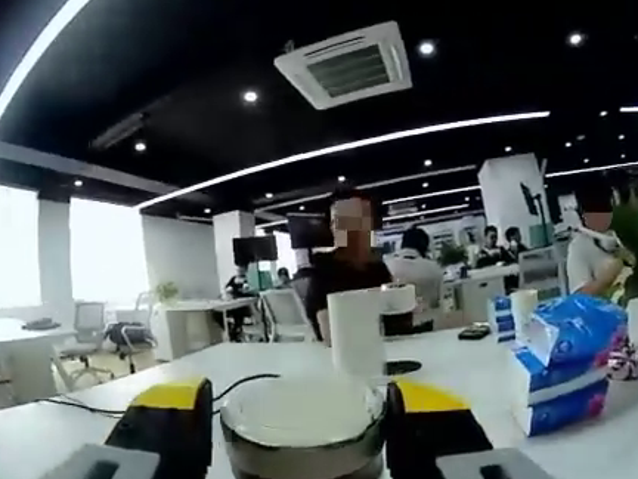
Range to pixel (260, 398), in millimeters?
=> 93 mm, roughly.
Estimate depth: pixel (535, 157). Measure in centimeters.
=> 513 cm or so.
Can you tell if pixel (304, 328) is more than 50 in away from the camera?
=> Yep.
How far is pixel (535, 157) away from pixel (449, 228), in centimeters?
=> Approximately 250 cm.
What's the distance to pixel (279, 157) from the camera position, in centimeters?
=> It's 484 cm away.
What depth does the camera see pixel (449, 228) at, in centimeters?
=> That's 562 cm.
